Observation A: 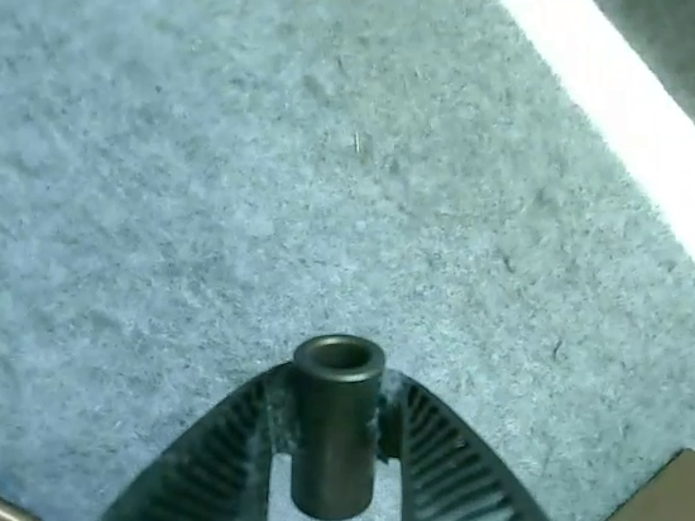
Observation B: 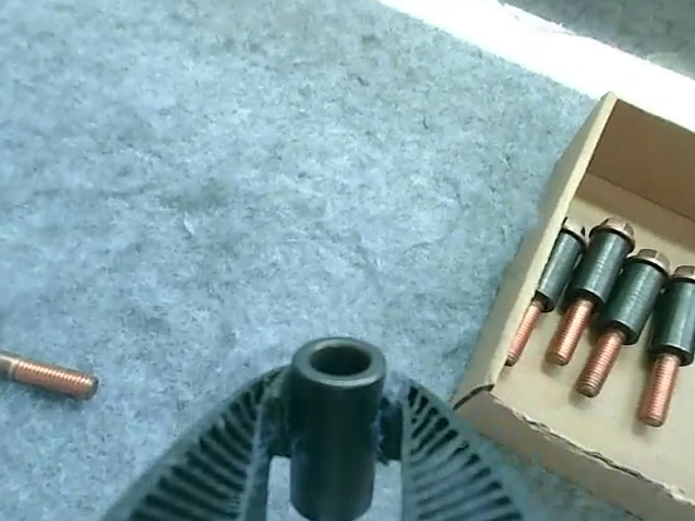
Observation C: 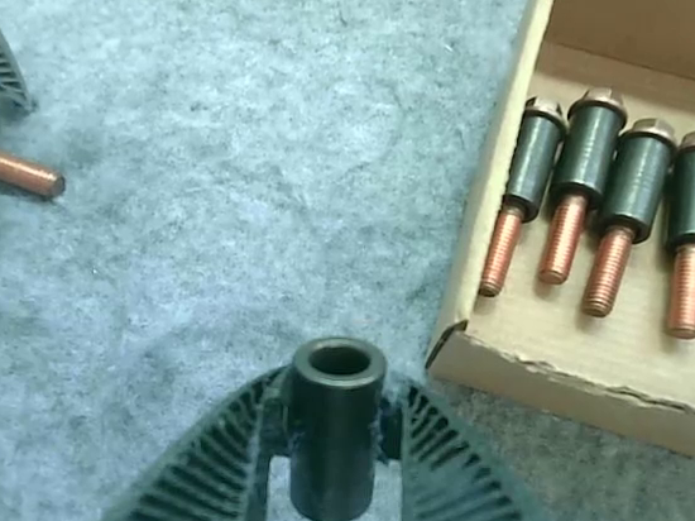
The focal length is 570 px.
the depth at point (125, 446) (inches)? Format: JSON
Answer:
{"answer_in": 6.6}
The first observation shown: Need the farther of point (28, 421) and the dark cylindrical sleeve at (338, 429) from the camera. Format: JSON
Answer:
{"answer": "point (28, 421)"}
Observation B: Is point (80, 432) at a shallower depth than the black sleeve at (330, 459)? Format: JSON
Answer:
{"answer": false}
